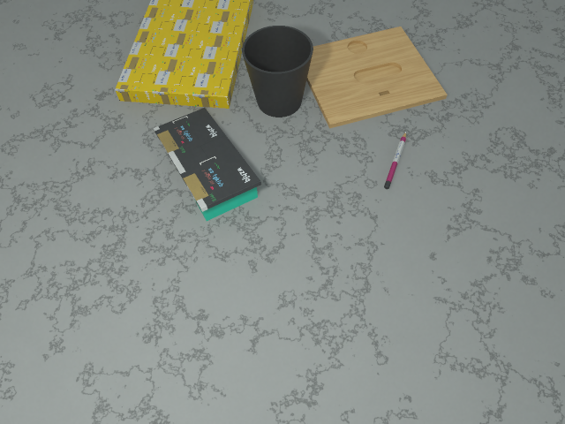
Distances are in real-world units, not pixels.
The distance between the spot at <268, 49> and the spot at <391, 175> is 9 in.
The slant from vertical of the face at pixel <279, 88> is 9°.
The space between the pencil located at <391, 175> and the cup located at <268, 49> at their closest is 6 in.
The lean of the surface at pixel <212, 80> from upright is 90°.
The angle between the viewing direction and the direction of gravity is 32°.
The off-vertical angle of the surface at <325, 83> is 90°.
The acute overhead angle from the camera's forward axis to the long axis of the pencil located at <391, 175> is 24°.
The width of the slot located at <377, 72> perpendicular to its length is 1 in.
